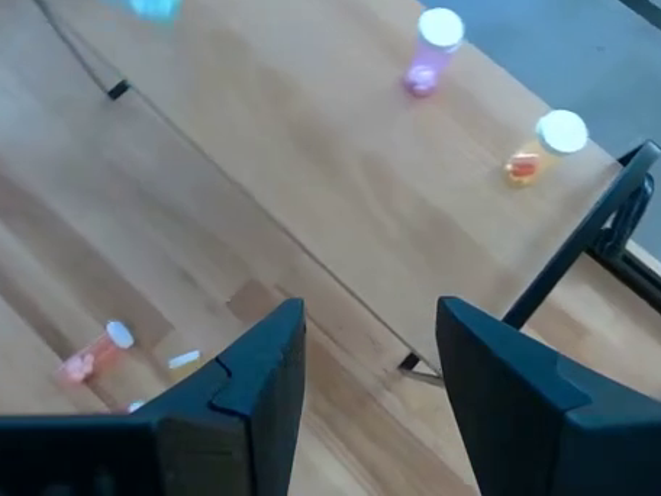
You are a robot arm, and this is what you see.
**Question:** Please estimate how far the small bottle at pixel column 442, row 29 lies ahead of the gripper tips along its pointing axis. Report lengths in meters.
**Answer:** Still 0.205 meters.

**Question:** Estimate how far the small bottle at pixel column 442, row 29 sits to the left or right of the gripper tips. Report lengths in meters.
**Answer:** Looks like 0.053 meters to the right.

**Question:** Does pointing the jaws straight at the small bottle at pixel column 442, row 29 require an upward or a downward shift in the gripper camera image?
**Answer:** Up, in the image.

